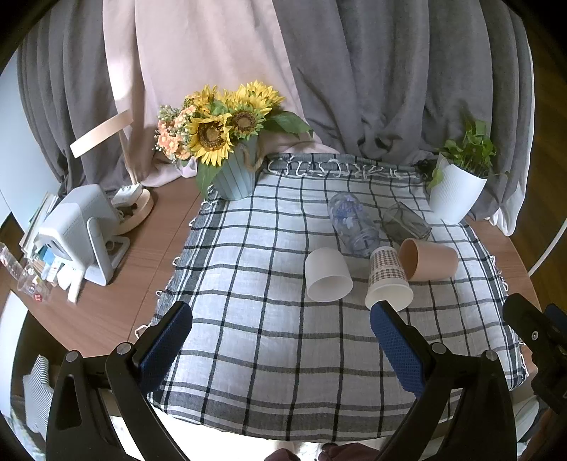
The breadth of the white cup at (327, 276) is about 2.5 in.
When the checked cloth at (268, 362) and the potted plant at (453, 160) are compared by camera distance, the farther is the potted plant.
The Euclidean distance from the white cup at (327, 276) to the checked cloth at (268, 362) measures 5.8 in.
